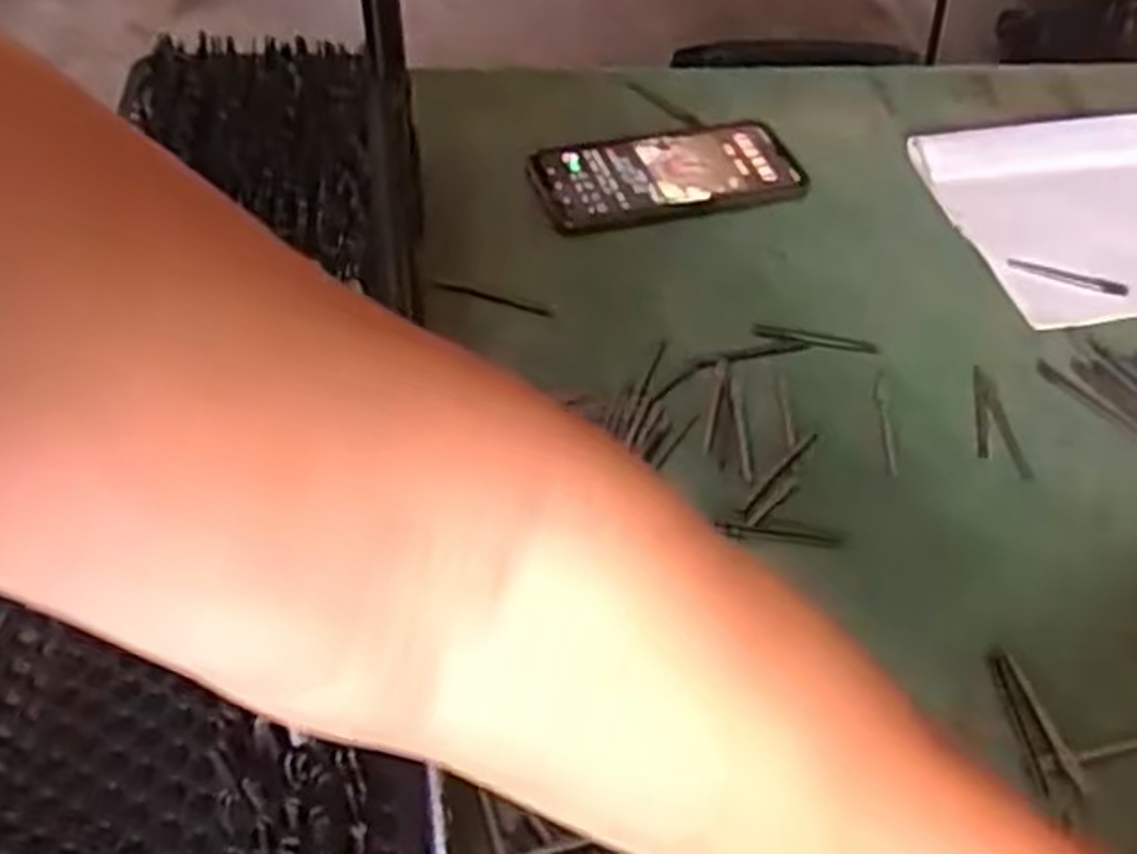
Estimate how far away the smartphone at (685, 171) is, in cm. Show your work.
Opposite edges: (538, 197), (796, 160)
True span parallel to the image plane ≈ 15.9 cm
Span in pixels = √((796 - 538)² + (197 - 160)²) = 261 px
Focal length ≈ 1100 px
Depth = focal length × true span / span in pixels = 1100 × 15.9 / 261 = 67.0 cm
